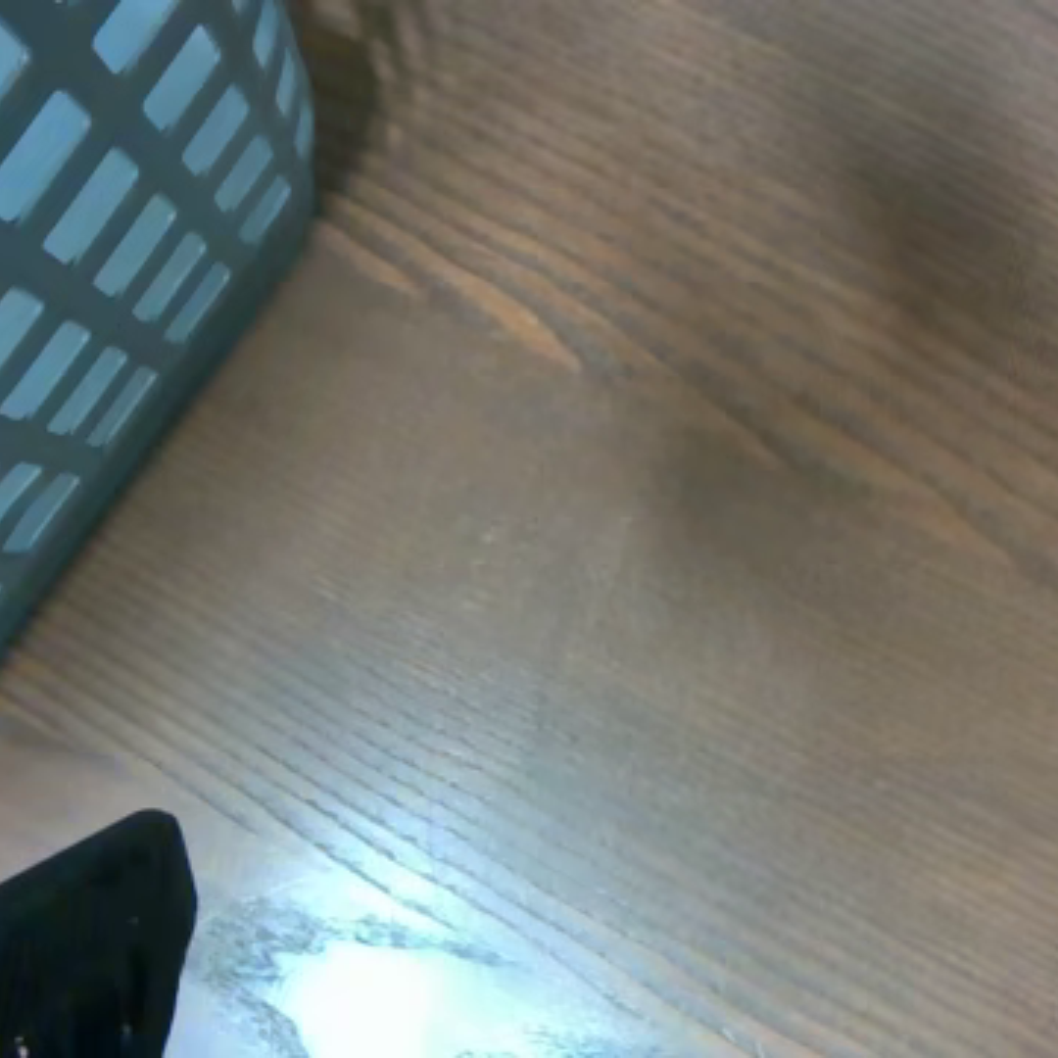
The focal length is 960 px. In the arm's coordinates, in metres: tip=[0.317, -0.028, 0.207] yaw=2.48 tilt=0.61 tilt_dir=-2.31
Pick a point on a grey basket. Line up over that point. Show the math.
Grey basket: at (1, 177)
Spot straight below the gripper: (597, 738)
Offset right in the picture ≈ -0.116 m
Offset up in the picture ≈ 0.110 m
Picture right, in the arm's axes = (cos(yaw), sin(yaw)) = (cos(2.48), sin(2.48)) = (-0.789, 0.614)
Picture up, in the arm's axes = (-sin(yaw), cos(yaw)) = (-0.614, -0.789)
Move = offset right · picture right + offset up · picture up = -0.116 · (-0.789, 0.614) + 0.110 · (-0.614, -0.789) = (0.024, -0.158) m
New position = tip + move = (0.317, -0.028) + (0.024, -0.158) = (0.341, -0.186) m
Length of the move = √(0.024² + (-0.158)²) = 0.160 m
Lined up already (within 0.02 m)? 0.160 ≥ 0.02, so no
